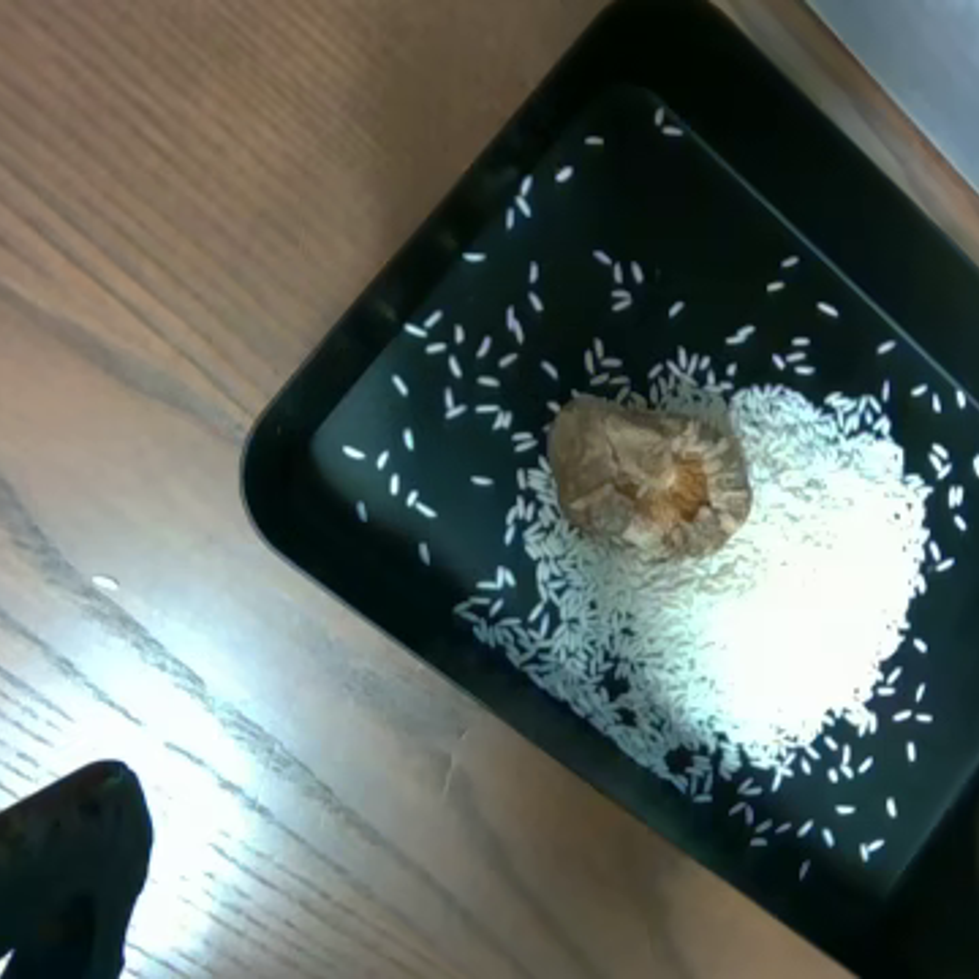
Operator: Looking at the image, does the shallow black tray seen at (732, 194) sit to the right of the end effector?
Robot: Yes.
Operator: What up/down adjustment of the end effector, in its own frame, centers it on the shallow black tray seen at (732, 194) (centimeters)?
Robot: Up: 3.3 cm.
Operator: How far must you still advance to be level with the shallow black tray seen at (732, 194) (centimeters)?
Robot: 22.3 cm.
